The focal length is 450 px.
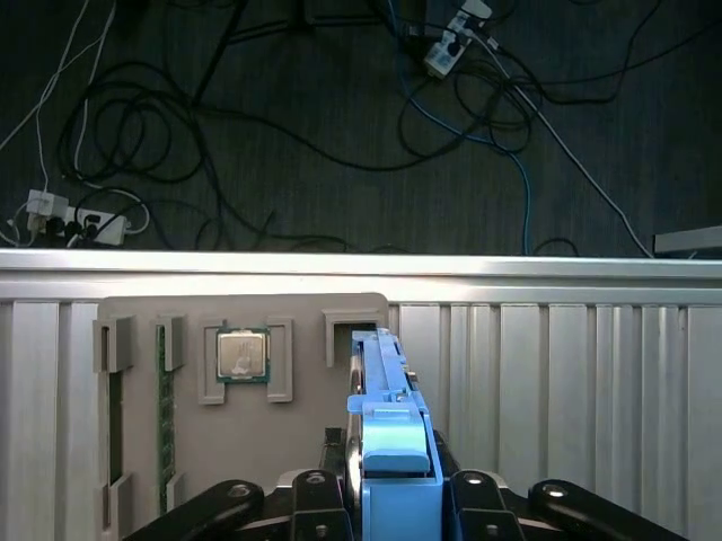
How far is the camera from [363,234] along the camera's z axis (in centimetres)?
116.4

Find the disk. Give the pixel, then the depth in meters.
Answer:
(386, 428), 0.121 meters

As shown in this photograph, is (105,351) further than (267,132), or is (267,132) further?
(267,132)

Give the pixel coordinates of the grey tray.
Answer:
(272, 462)

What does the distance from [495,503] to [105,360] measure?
28.0 centimetres

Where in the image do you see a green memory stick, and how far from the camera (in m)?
(165, 418), 0.301 m

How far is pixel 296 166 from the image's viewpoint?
1153 mm

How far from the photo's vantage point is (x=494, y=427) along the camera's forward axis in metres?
0.34

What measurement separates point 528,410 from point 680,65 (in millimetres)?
1374

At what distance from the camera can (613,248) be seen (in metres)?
1.23

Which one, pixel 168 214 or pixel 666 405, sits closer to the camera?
pixel 666 405

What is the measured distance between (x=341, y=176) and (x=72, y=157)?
68.1 cm

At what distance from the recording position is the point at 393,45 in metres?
1.18

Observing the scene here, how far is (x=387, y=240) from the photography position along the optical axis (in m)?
1.17

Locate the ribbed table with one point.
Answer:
(564,373)

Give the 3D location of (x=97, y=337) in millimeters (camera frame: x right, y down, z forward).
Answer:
(-173, 41, 291)

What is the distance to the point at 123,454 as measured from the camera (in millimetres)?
311

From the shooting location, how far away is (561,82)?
1218mm

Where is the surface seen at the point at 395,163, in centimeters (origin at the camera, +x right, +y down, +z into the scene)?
(9.1, -29.5, 117.5)

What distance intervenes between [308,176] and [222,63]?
36.6 centimetres

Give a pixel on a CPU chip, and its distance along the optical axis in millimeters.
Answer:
(239,355), 309 millimeters

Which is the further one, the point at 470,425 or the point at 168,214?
the point at 168,214
